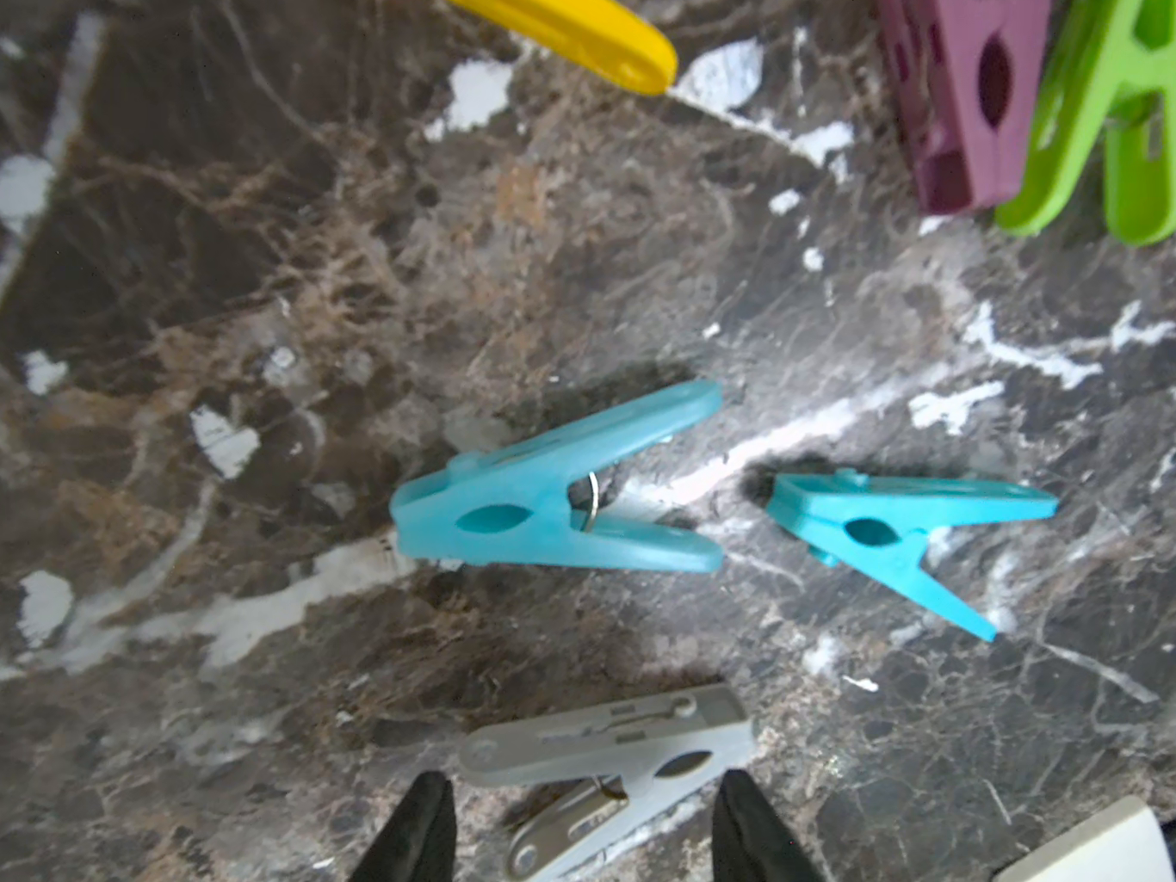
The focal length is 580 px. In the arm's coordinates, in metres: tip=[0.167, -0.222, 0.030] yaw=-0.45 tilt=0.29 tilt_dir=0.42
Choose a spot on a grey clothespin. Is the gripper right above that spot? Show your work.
Grey clothespin: pixel (607, 774)
Going straight down, the gripper lands at: (570, 761)
Error right in the picture ≈ 0.006 m
Error up in the picture ≈ -0.004 m
Picture right, in the arm's axes = (cos(yaw), sin(yaw)) = (cos(-0.45), sin(-0.45)) = (0.900, -0.435)
Picture up, in the arm's axes = (-sin(yaw), cos(yaw)) = (0.435, 0.900)
Move = error right * picture right + error up * picture up = 0.006 * (0.900, -0.435) + (-0.004) * (0.435, 0.900) = (0.004, -0.006) m
Target = tip + move = (0.167, -0.222) + (0.004, -0.006) = (0.171, -0.228) m
Distance to move = sqrt(0.004^2 + (-0.006)^2) = 0.007 m
Lined up (within 0.02 m)? 0.007 < 0.02, so yes
